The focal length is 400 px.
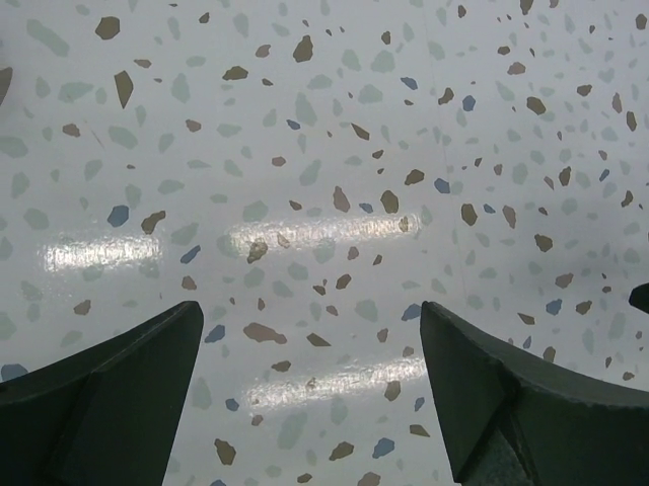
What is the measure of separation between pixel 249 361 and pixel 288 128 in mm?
174

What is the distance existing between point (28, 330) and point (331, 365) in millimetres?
197

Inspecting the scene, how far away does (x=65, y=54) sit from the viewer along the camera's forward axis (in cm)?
26.8

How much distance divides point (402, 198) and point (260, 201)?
0.370ft

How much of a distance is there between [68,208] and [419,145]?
10.32 inches

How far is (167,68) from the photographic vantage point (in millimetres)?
283

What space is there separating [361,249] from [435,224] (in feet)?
0.222

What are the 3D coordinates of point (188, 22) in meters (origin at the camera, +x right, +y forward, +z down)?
(-0.106, 0.291, -0.166)

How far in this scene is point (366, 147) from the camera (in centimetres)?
31.5

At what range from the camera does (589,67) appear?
383mm

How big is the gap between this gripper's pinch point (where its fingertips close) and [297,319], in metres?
0.142

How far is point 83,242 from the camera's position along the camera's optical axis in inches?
10.15

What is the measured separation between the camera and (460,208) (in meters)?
0.330

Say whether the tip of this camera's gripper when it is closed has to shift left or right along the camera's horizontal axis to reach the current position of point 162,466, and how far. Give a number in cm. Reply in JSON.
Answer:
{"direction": "left", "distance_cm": 4.1}

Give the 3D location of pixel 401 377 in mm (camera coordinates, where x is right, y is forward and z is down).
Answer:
(53, 301, 100)

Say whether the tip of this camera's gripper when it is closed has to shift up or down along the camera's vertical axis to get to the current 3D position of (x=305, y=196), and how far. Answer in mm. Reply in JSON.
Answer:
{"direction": "up", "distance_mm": 62}

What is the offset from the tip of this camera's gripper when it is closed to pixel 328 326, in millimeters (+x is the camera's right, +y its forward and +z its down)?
(6, 143, 35)

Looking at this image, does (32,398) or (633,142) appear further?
(633,142)

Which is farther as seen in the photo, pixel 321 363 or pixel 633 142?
pixel 633 142

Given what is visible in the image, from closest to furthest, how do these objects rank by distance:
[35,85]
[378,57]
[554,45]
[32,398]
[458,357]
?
[32,398] < [458,357] < [35,85] < [378,57] < [554,45]

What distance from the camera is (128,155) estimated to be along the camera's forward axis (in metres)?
0.270

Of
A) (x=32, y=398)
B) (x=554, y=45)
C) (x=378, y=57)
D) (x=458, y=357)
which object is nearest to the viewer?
(x=32, y=398)

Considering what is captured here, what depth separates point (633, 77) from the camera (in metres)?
0.396

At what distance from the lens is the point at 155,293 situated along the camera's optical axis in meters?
0.265

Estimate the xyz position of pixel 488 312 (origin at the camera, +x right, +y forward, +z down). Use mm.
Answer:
(130, 326, 55)

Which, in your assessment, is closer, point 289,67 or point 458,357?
point 458,357

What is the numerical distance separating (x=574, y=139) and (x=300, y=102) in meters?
0.261
